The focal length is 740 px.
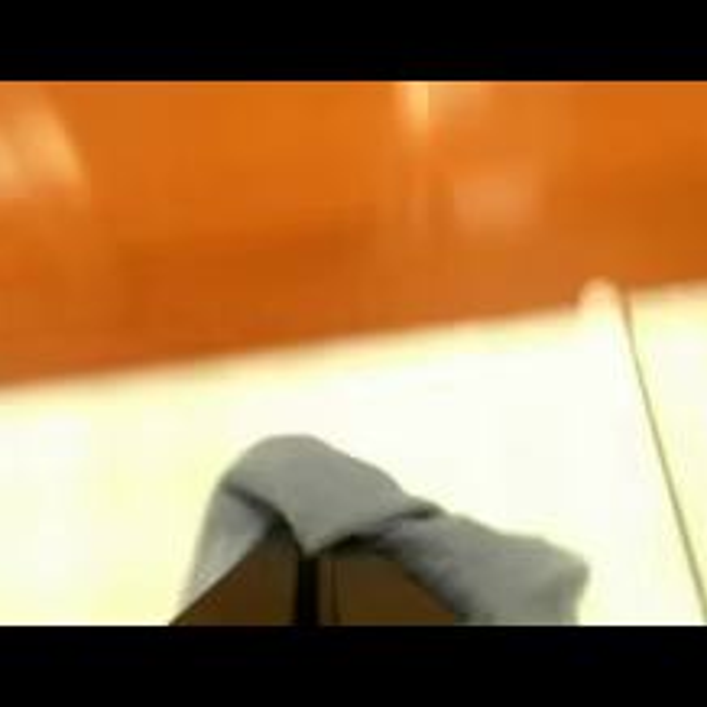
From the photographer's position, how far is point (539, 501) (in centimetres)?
53.5

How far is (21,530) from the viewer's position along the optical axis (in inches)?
21.02

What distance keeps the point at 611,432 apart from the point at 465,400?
107 mm

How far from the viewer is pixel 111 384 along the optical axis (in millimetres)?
591

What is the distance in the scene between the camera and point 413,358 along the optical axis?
596 millimetres

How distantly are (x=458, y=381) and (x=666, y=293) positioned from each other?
183mm

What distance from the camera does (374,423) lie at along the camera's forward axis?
1.869 ft

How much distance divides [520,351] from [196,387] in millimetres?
258

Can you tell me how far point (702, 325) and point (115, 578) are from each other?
483mm

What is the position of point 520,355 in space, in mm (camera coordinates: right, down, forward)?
(130, 2, 594)

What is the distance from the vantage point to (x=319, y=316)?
62.6 cm

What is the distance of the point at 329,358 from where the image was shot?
0.60 m

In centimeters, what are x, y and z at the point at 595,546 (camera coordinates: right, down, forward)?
(16.6, 13.3, 51.8)

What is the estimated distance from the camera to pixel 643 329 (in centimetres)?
60.0

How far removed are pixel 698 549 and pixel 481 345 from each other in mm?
209

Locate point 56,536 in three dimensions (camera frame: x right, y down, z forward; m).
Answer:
(-0.219, 0.135, 0.531)

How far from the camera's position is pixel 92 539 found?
529 millimetres

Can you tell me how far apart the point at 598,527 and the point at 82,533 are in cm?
37.0
